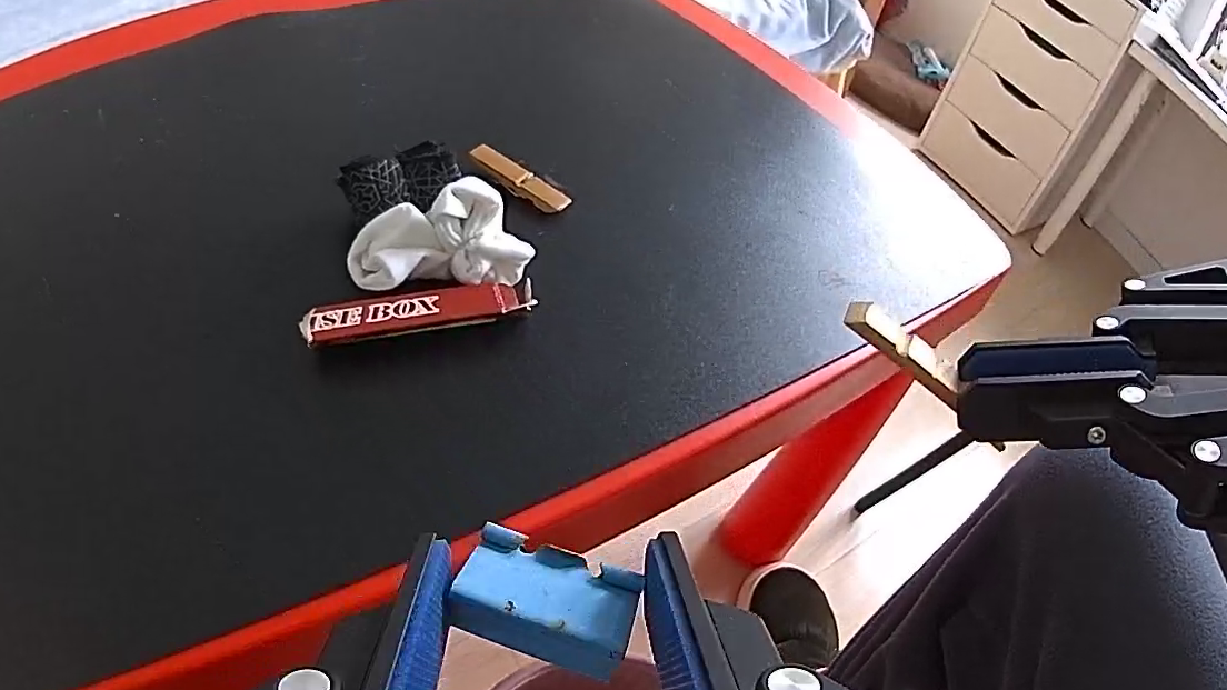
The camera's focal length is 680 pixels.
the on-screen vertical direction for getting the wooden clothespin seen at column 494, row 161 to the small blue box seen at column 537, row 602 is down
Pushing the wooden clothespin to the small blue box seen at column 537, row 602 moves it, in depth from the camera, closer
